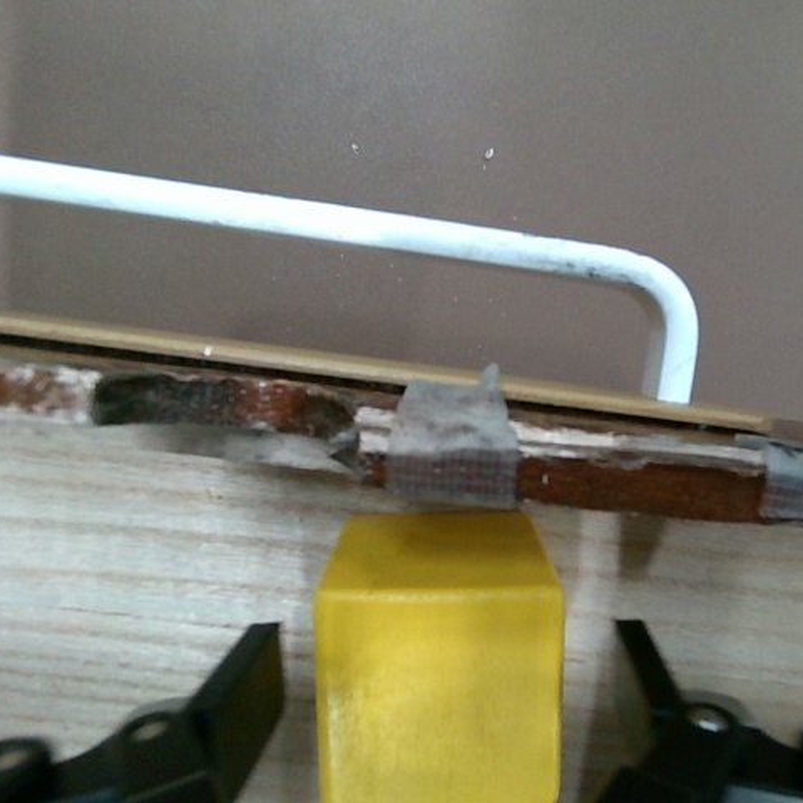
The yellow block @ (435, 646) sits 4.5cm from the gripper's fingertips.
